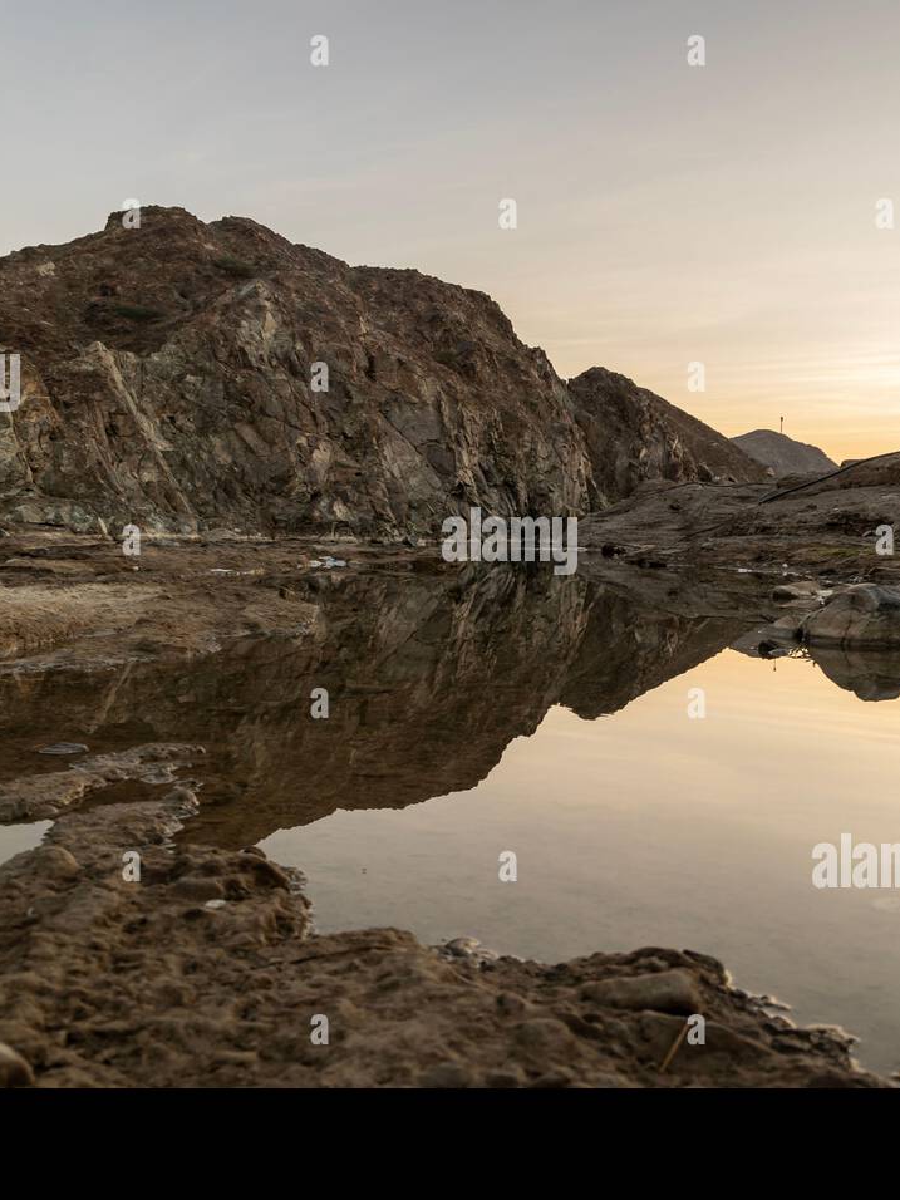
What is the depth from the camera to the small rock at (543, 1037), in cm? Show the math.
Edges: (511, 1035), (575, 1037)
Real size parallel to the image plane ≈ 31.2 cm
Apparent size = √((575 - 511)² + (1037 - 1035)²) = 64 px
Focal length ≈ 910 px
Depth = focal length × real size / apparent size = 910 × 31.2 / 64 = 443.6 cm
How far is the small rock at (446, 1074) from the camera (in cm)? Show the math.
Edges: (417, 1080), (475, 1080)
Real size parallel to the image plane ≈ 26.3 cm
Apparent size = 475 - 417 = 58 px
Depth = focal length × real size / apparent size = 910 × 26.3 / 58 = 412.6 cm
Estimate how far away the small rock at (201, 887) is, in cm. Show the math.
Edges: (170, 888), (225, 892)
Real size parallel to the image plane ≈ 39.0 cm
Apparent size = √((225 - 170)² + (892 - 888)²) = 55 px
Depth = focal length × real size / apparent size = 910 × 39.0 / 55 = 645.3 cm
